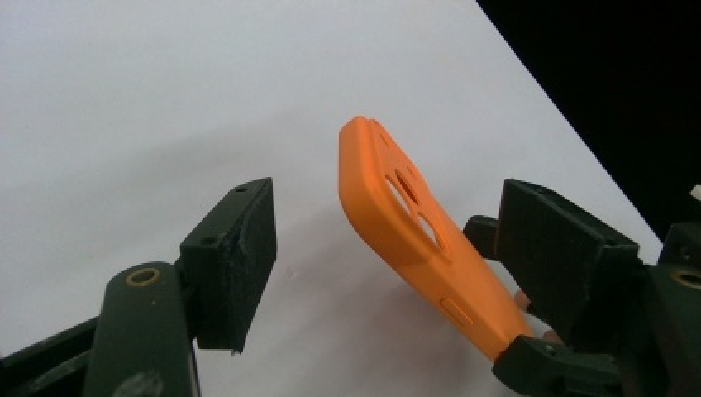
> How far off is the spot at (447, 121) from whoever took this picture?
Roughly 322 millimeters.
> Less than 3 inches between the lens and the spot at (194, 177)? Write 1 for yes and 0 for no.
0
